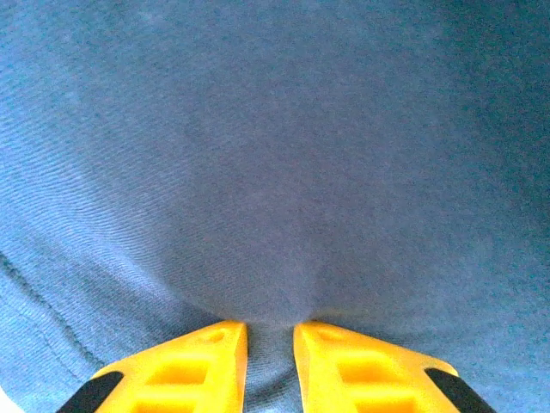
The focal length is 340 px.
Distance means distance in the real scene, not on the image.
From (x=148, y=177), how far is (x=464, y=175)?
0.07 m

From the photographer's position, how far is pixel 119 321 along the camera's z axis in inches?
3.67

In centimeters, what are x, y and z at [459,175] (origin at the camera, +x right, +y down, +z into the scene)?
(3.9, -0.7, 6.9)

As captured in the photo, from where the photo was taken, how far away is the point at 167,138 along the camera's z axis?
0.07 m

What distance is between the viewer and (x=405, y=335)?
3.42 inches

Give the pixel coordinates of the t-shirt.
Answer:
[275, 171]

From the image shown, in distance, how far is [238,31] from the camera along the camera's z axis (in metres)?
0.06

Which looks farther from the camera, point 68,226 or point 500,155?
point 68,226

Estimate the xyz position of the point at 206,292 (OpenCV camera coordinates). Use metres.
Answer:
(-0.016, 0.022, 0.086)

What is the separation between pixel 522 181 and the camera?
67 mm

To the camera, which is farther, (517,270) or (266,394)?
(266,394)

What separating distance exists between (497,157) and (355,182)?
28 millimetres

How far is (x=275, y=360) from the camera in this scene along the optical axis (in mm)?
93

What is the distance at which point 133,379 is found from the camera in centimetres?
6.1

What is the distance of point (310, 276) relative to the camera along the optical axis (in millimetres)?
81

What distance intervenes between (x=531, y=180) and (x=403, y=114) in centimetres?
3.0

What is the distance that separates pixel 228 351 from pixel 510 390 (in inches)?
3.07
